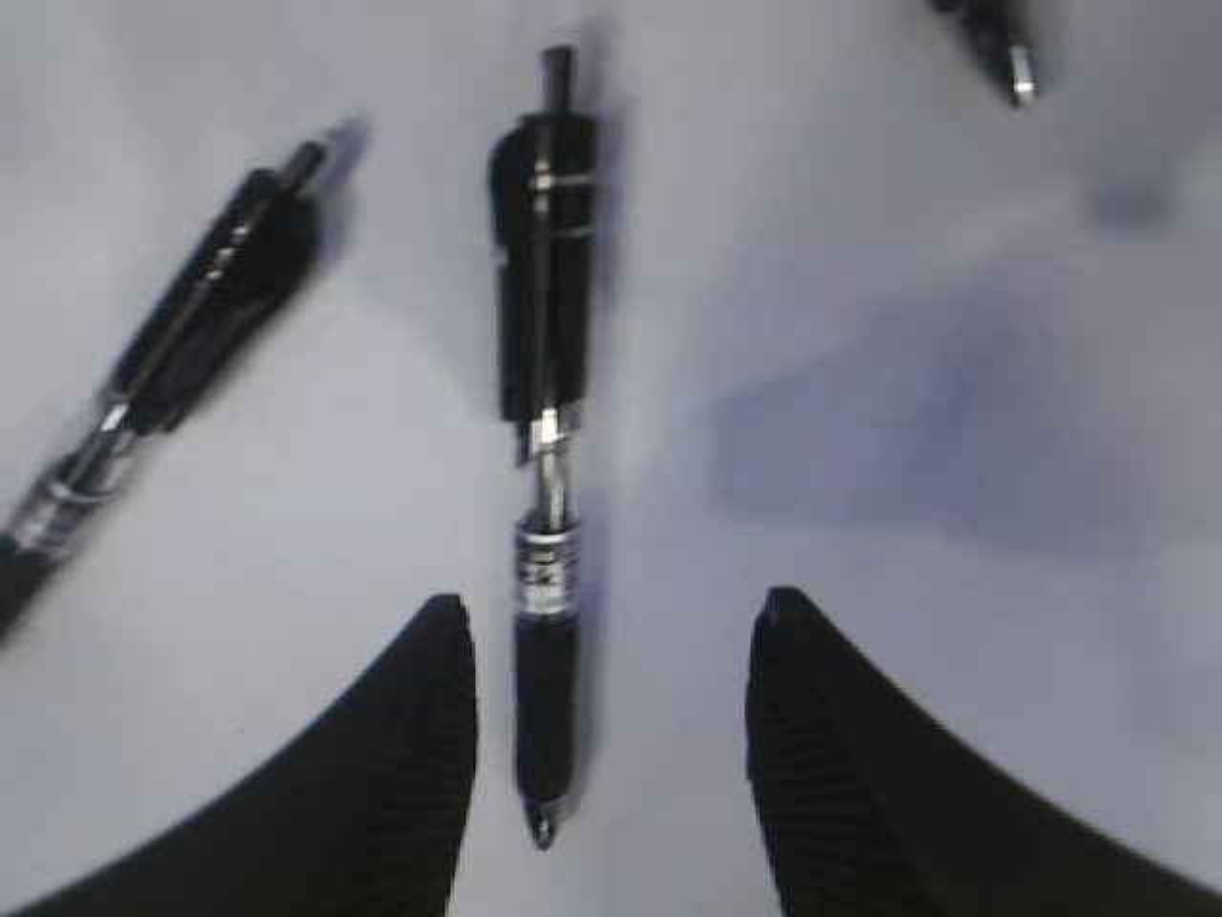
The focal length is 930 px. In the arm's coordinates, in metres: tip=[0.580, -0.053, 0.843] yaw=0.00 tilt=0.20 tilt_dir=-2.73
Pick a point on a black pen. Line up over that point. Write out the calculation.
Black pen: pixel (545, 574)
Going straight down, the gripper lands at: (645, 452)
Offset right in the picture ≈ -0.016 m
Offset up in the picture ≈ -0.020 m
Picture right, in the arm's axes = (cos(yaw), sin(yaw)) = (cos(0.00), sin(0.00)) = (1.000, 0.000)
Picture up, in the arm's axes = (-sin(yaw), cos(yaw)) = (0.000, 1.000)
Move = offset right × picture right + offset up × picture up = -0.016 × (1.000, 0.000) + (-0.020) × (0.000, 1.000) = (-0.016, -0.020) m
Goal = tip + move = (0.580, -0.053) + (-0.016, -0.020) = (0.564, -0.073) m
Distance to move = √((-0.016)² + (-0.020)²) = 0.026 m
Lined up before moving (within 0.02 m)? 0.026 ≥ 0.02, so no
